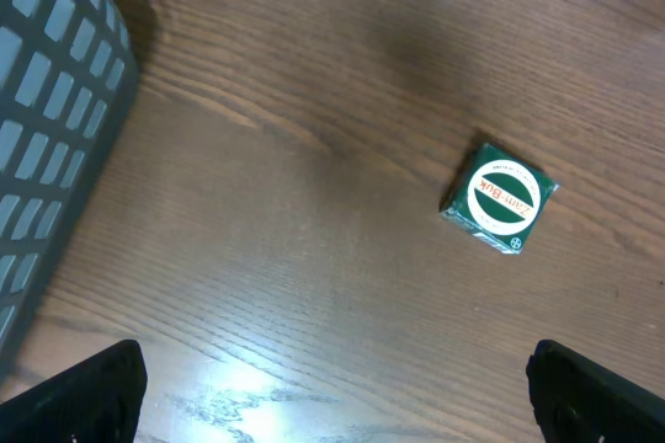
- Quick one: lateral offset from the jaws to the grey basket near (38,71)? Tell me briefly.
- 145 millimetres to the left, approximately.
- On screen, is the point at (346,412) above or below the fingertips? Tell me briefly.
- The point at (346,412) appears below the fingertips in the picture.
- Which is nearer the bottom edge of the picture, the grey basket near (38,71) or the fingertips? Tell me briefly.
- The fingertips are closer to the bottom edge than the grey basket near (38,71).
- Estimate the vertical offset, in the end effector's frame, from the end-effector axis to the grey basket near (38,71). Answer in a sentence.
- Move 53 millimetres up.
